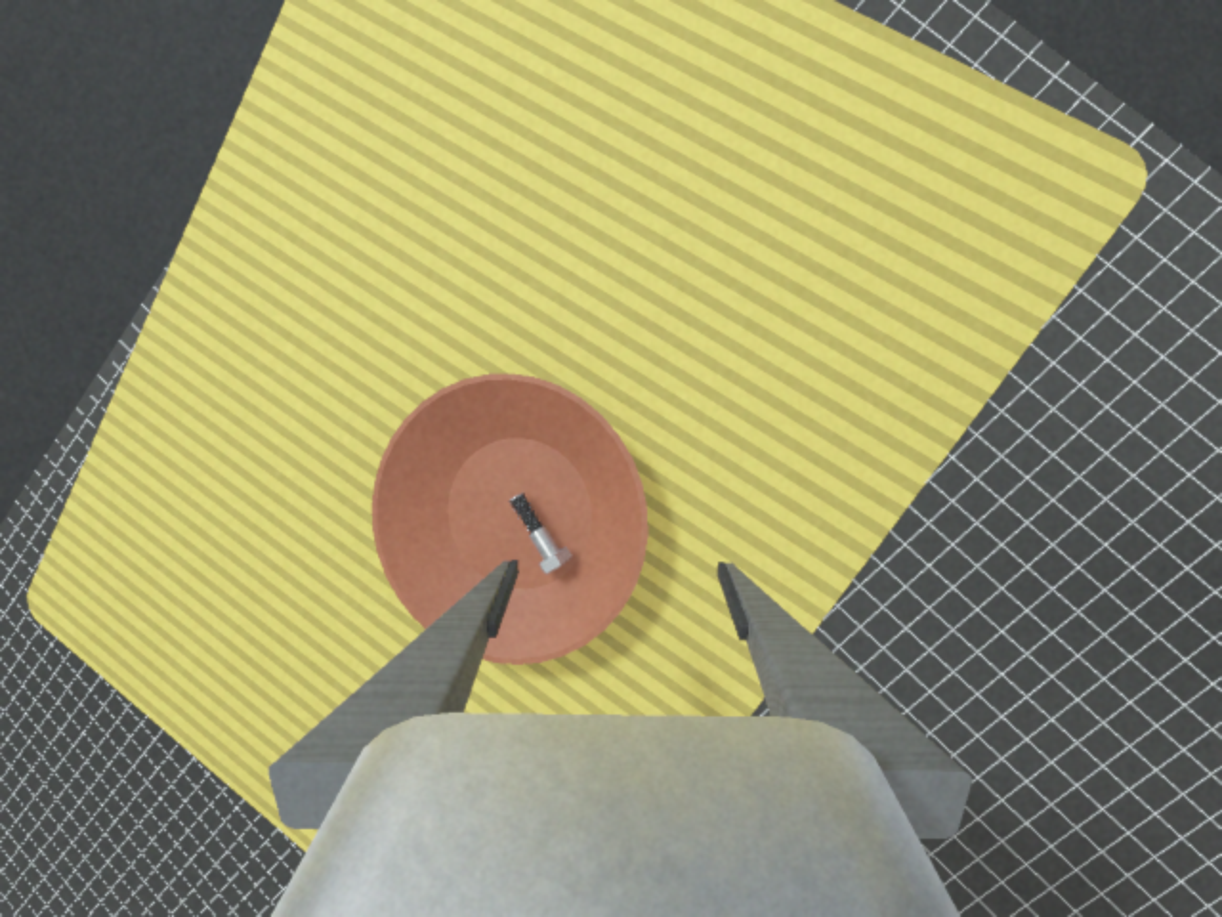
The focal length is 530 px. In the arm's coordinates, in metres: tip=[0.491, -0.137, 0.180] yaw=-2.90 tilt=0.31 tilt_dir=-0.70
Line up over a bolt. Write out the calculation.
Bolt: pixel (541, 535)
Spot straight below the gripper: (654, 514)
Error right in the image ≈ -0.055 m
Error up in the image ≈ -0.011 m
Image right, in the arm's axes = (cos(yaw), sin(yaw)) = (cos(-2.90), sin(-2.90)) = (-0.971, -0.239)
Image up, in the arm's axes = (-sin(yaw), cos(yaw)) = (0.239, -0.971)
Move = error right * image right + error up * image up = -0.055 * (-0.971, -0.239) + (-0.011) * (0.239, -0.971) = (0.051, 0.024) m
Target = tip + move = (0.491, -0.137) + (0.051, 0.024) = (0.542, -0.113) m
Distance to move = sqrt(0.051^2 + 0.024^2) = 0.056 m
Already lined up (within 0.02 m)? 0.056 >= 0.02, so no
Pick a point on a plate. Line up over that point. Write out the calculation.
Plate: pixel (476, 524)
Spot straight below the gripper: (654, 514)
Error right in the image ≈ -0.096 m
Error up in the image ≈ -0.009 m
Image right, in the arm's axes = (cos(yaw), sin(yaw)) = (cos(-2.90), sin(-2.90)) = (-0.971, -0.239)
Image up, in the arm's axes = (-sin(yaw), cos(yaw)) = (0.239, -0.971)
Move = error right * image right + error up * image up = -0.096 * (-0.971, -0.239) + (-0.009) * (0.239, -0.971) = (0.091, 0.032) m
Target = tip + move = (0.491, -0.137) + (0.091, 0.032) = (0.582, -0.105) m
Distance to move = sqrt(0.091^2 + 0.032^2) = 0.096 m
Already lined up (within 0.02 m)? 0.096 >= 0.02, so no
